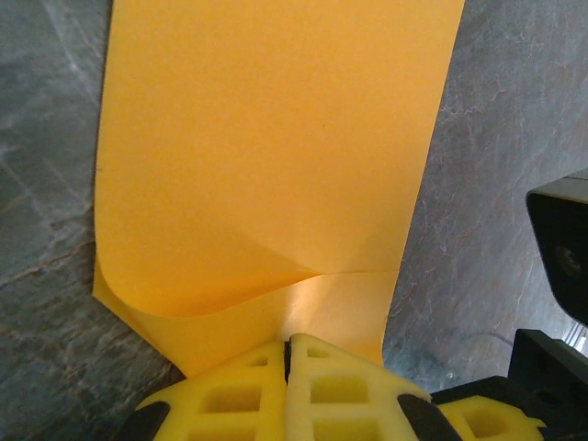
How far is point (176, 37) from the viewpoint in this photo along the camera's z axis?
0.06 m

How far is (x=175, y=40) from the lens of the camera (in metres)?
0.06

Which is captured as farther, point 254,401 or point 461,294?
point 461,294

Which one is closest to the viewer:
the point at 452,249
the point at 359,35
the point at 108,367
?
the point at 108,367

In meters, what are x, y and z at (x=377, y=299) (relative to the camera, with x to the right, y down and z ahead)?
(0.029, 0.026, 0.121)

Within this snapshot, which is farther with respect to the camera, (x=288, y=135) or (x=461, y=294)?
(x=461, y=294)

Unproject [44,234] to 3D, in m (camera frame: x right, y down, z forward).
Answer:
(-0.037, 0.002, 0.054)

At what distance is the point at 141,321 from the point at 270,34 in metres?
0.06

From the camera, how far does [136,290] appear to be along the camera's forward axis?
0.07 m

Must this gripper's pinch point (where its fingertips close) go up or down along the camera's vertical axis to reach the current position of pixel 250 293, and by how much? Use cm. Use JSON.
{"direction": "up", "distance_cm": 1.8}

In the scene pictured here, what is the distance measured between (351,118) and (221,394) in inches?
2.88

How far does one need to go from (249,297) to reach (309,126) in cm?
4.3

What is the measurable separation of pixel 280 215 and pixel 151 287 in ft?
0.11

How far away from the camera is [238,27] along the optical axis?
0.07 m

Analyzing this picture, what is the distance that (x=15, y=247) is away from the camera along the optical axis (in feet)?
0.17

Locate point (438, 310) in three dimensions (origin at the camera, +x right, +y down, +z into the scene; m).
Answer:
(0.066, 0.040, 0.160)

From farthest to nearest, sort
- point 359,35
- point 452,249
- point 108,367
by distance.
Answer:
point 452,249 → point 359,35 → point 108,367

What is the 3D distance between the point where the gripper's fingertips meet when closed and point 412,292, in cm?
6.6

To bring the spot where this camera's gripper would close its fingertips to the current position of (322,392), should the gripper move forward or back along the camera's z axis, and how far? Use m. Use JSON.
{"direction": "back", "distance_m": 0.022}

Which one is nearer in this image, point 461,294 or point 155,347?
point 155,347

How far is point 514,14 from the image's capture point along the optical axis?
159 millimetres

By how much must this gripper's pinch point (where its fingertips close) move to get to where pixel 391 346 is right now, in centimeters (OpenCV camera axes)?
(3.7, 1.3, 4.2)

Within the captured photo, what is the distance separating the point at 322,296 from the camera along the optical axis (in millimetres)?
101

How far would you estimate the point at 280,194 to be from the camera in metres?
0.08

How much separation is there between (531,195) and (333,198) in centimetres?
5.8

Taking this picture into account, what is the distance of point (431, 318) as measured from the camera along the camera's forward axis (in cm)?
15.6

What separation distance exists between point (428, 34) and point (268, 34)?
6.8 centimetres
